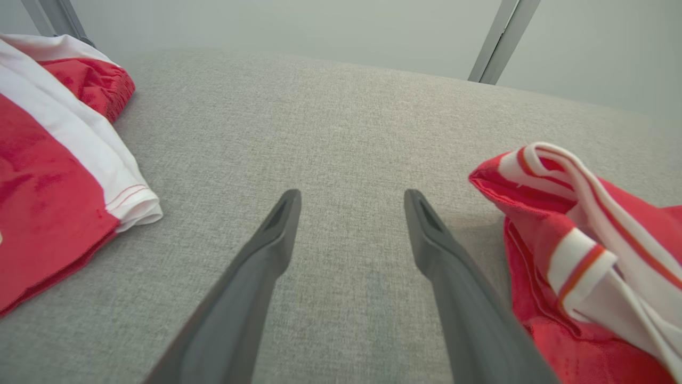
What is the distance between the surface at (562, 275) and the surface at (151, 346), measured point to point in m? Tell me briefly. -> roughly 0.175 m
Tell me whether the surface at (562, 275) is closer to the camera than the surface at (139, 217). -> Yes.
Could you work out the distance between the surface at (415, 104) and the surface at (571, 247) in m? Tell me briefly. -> Estimated: 0.203 m.
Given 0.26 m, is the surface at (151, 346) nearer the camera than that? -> Yes.
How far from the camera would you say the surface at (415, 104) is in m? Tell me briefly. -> Close to 0.267 m.
